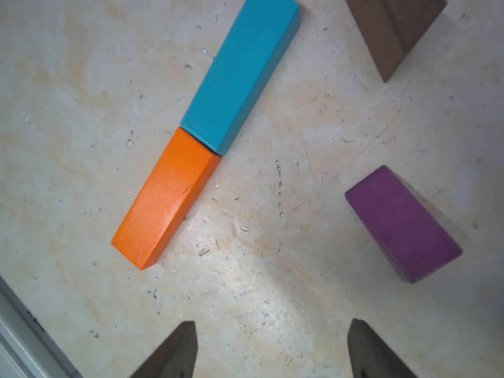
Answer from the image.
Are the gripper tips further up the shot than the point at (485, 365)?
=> Yes.
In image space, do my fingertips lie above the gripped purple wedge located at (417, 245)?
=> No.
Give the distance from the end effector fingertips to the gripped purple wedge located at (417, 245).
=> Roughly 8.3 centimetres.
